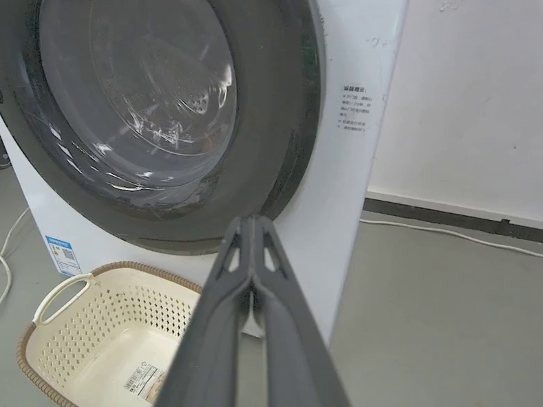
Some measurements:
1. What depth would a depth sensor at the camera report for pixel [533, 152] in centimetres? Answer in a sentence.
From the lens, pixel [533, 152] is about 83 centimetres away.
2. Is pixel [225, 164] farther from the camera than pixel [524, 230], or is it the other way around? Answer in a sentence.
Between pixel [225, 164] and pixel [524, 230], the more distant from the lens is pixel [524, 230].
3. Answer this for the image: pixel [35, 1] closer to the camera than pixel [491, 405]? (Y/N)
Y
